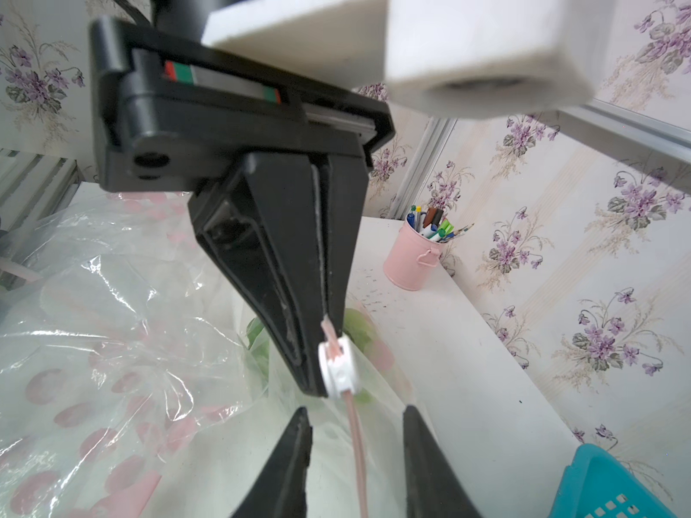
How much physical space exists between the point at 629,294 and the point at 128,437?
0.660m

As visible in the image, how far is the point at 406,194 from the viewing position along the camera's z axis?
2.740ft

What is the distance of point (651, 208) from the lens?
1.356ft

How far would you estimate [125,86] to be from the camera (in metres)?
0.067

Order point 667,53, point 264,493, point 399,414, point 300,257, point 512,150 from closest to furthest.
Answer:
point 264,493
point 300,257
point 399,414
point 667,53
point 512,150

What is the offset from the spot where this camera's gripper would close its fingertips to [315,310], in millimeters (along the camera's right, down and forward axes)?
(-14, -34, 6)

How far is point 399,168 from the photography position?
787mm

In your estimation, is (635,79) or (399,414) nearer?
(399,414)

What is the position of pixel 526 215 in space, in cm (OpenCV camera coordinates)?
(36.0, -8.0, 56.5)

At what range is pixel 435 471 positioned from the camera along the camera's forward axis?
0.222 feet

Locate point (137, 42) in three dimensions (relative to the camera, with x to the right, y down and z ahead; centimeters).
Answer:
(-4.7, -4.6, 6.8)

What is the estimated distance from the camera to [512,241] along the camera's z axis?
58.6 centimetres

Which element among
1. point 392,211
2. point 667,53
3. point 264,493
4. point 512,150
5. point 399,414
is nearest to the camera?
point 264,493

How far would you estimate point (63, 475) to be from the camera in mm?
238

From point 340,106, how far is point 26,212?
0.543 m

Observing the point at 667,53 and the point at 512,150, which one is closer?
the point at 667,53

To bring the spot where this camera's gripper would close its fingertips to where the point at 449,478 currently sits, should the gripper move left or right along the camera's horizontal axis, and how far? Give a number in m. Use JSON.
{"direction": "right", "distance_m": 0.020}

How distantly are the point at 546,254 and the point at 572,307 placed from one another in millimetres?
97

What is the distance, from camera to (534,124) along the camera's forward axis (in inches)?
21.95

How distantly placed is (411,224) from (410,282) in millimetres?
108

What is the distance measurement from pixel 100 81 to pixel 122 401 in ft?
1.042

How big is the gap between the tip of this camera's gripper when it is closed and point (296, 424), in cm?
2.1

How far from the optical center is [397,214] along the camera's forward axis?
868mm

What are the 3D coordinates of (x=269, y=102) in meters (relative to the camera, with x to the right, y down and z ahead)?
(-0.021, -0.041, 0.082)

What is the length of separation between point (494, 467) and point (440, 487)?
1.309 ft

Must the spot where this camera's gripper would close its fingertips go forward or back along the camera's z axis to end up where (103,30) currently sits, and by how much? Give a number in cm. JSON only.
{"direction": "back", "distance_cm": 3.1}

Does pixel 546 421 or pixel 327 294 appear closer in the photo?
pixel 327 294
